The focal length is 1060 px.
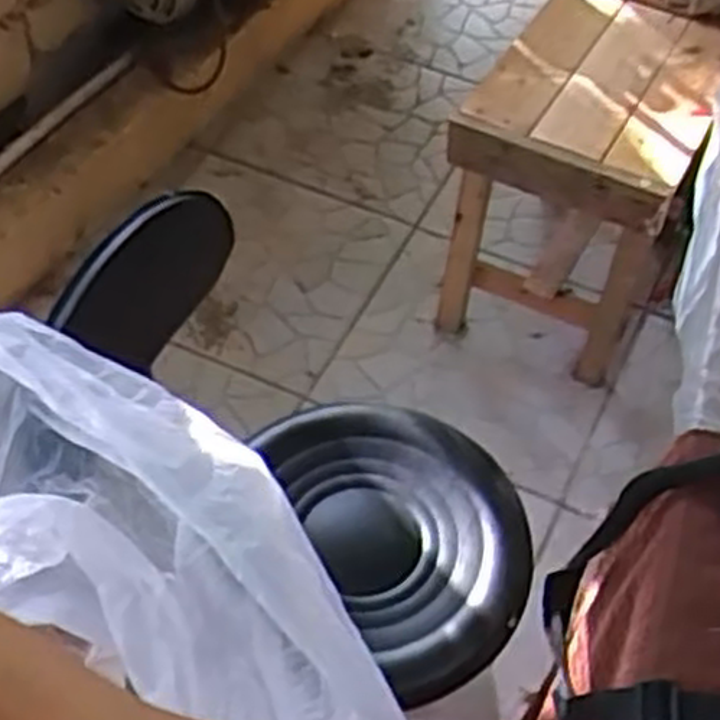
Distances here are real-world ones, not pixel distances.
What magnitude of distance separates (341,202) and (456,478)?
0.968 meters

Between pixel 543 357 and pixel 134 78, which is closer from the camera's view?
pixel 543 357

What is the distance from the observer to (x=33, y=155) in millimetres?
1745

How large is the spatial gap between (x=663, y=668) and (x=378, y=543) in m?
0.367

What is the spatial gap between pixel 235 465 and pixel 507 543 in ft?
1.536

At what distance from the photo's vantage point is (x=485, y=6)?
2279 mm

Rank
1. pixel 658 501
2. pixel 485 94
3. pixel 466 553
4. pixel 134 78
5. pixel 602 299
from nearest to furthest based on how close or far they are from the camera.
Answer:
pixel 658 501 → pixel 466 553 → pixel 485 94 → pixel 602 299 → pixel 134 78

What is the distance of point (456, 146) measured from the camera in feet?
4.751

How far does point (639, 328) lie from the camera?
1761 mm

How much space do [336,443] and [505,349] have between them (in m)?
0.689

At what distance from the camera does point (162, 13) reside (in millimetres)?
1833

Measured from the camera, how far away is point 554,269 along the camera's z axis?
1695 mm

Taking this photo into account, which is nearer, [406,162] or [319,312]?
[319,312]

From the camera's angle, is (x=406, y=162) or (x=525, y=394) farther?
(x=406, y=162)

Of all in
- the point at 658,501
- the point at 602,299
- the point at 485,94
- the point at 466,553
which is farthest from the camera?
the point at 602,299

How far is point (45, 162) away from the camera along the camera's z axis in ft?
5.724

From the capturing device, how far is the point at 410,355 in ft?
5.620

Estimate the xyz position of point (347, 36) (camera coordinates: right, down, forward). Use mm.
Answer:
(-26, -644, 2173)

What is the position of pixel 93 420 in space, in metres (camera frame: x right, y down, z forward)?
(-0.145, 0.033, 0.574)

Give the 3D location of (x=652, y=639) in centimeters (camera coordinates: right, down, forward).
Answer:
(20.5, 19.5, 73.3)

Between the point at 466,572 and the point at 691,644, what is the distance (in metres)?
0.288

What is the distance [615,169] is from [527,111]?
17.5cm

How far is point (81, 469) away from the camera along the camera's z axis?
0.772 meters
